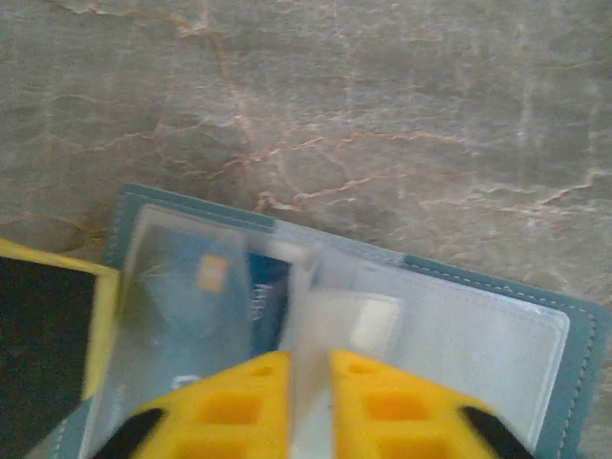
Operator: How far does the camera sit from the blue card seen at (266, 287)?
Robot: 12.4cm
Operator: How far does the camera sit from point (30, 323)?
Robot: 7.8cm
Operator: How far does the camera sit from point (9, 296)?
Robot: 7.2cm
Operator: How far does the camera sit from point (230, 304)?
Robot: 12.4cm
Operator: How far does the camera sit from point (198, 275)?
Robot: 12.8cm
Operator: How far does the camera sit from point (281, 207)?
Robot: 12.8cm
